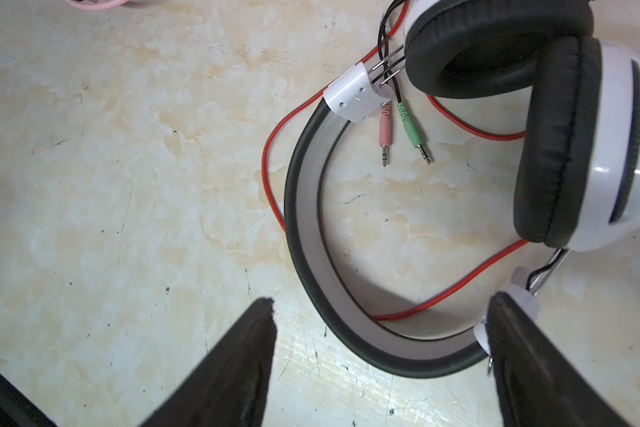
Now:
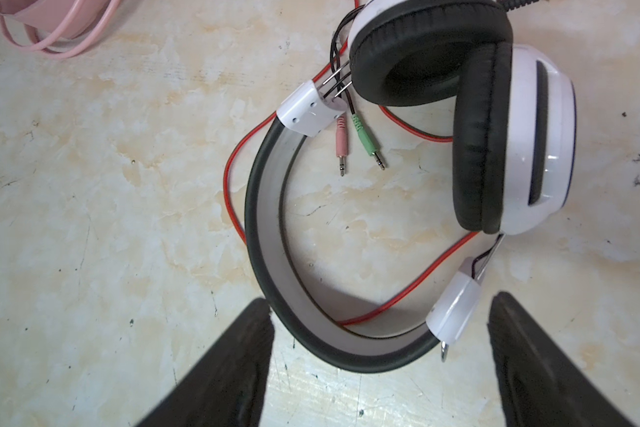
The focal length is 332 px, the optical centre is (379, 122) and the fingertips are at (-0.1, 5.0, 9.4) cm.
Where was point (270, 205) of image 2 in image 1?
[309, 190]
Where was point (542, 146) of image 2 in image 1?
[633, 159]
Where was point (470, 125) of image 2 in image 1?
[548, 127]
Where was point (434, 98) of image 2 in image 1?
[492, 92]
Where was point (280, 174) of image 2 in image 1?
[321, 159]
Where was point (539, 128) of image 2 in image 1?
[632, 138]
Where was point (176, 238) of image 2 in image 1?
[213, 212]
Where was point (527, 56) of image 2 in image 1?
[619, 55]
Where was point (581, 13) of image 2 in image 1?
out of view
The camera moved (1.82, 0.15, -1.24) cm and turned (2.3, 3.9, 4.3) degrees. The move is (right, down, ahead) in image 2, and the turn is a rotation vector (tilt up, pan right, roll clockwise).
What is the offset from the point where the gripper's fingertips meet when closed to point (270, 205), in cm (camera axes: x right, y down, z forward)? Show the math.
In image 1: (309, 190)
Lens distortion: small
Corrected for the turn = (309, 190) rotated by (-2.3, -3.9, -4.3) degrees = (290, 211)
Parallax in x = 290 - 270 = 20 px
Pixels from centre = 290 - 379 = -89 px
Depth = (focal length × move right - pixels from centre × move ahead) / parallax = (332 × 1.82 - (-89) × (-1.24)) / 20 = (604.24 - 110.36) / 20 = 493.88 / 20 = 24.7 cm
Right of the camera ≈ -8.1 cm
Down from the camera ≈ 5.8 cm
Offset = (right, down, depth) - fingertips = (-8.1, 5.8, 24.7) - (-0.1, 5.0, 9.4) = (-8.0, 0.8, 15.3) cm
If I closed now, would that point be between the fingertips? no
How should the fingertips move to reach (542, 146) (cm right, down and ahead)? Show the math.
In image 1: (633, 159)
Lens distortion: small
Corrected for the turn = (633, 159) rotated by (-2.3, -3.9, -4.3) degrees = (602, 153)
Parallax in x = 602 - 542 = 60 px
Pixels from centre = 602 - 379 = 223 px
Depth = (focal length × move right - pixels from centre × move ahead) / parallax = (332 × 1.82 - 223 × (-1.24)) / 60 = (604.24 - (-276.52)) / 60 = 880.76 / 60 = 14.7 cm
Right of the camera = (x - centre x) × depth / focal length = (542 - 379) × 14.7 / 332 = 7.2 cm
Down from the camera = (y - centre y) × depth / focal length = (146 - 122) × 14.7 / 332 = 1.1 cm
Offset = (right, down, depth) - fingertips = (7.2, 1.1, 14.7) - (-0.1, 5.0, 9.4) = (7.3, -3.9, 5.3) cm
If I closed now, would that point be between the fingertips? no
